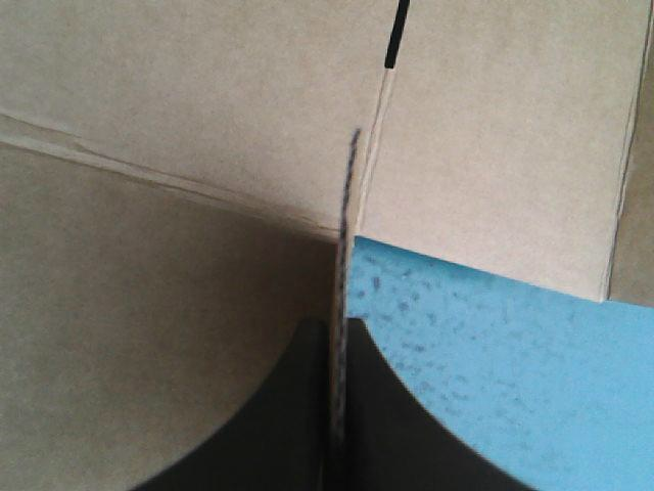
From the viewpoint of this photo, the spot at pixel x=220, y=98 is 7.5 inches away.
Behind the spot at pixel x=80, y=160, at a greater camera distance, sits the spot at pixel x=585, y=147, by 3.1 inches.
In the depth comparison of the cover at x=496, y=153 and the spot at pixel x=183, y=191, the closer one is the spot at pixel x=183, y=191.
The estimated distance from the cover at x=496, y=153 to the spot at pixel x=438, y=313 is 3.1 inches.
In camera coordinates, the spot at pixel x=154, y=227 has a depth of 7.2 inches.
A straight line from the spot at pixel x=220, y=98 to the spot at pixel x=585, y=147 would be 7.1 inches long.
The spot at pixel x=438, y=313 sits 8.8 inches from the camera.
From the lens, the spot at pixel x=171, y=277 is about 7.3 inches away.
